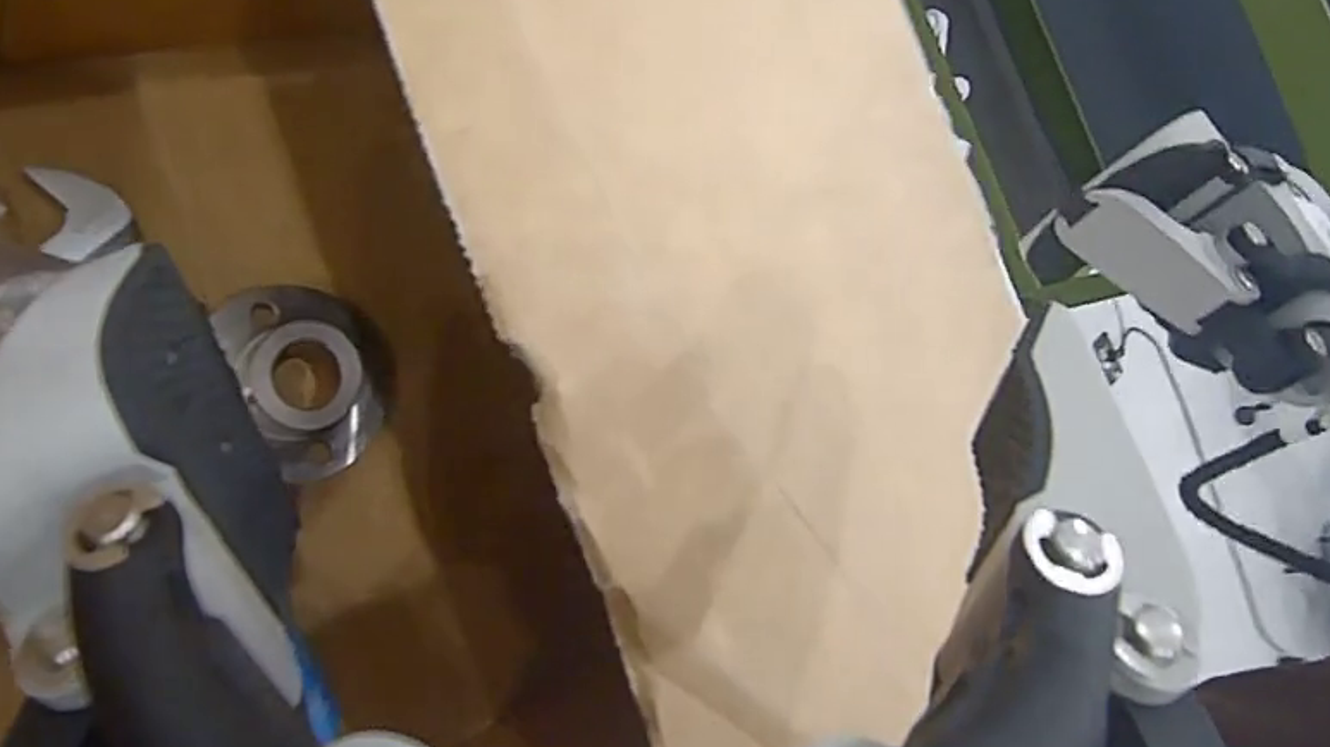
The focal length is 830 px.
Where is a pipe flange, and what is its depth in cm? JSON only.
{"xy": [314, 374], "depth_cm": 23.6}
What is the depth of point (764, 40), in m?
0.179
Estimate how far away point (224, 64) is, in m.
0.249
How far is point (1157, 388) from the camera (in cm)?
231.7
